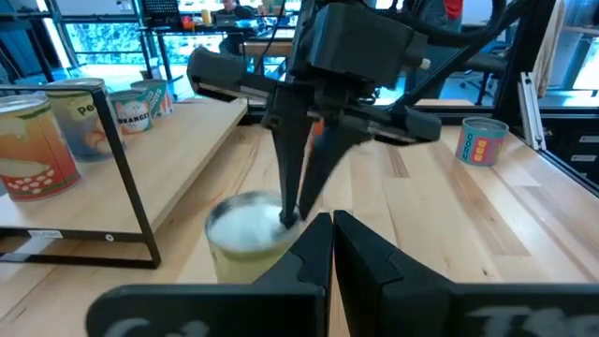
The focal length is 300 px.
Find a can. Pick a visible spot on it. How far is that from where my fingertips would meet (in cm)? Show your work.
Where the fingertips would meet: at (330, 224), depth ~ 11.0 cm
Can: at (38, 168), depth ~ 32.1 cm
Ahead = object depth - fingertip depth = 32.1 - 11.0 = 21.1 cm
Right of the fingertips ~ -29.3 cm
Down from the fingertips ~ -2.2 cm
Straight-line distance = sqrt(ahead**2 + right**2 + down**2) = sqrt(21.1**2 + (-29.3)**2 + (-2.2)**2) = 36.2 cm
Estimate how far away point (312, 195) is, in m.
0.232
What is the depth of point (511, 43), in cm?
55.8
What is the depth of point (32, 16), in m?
3.212
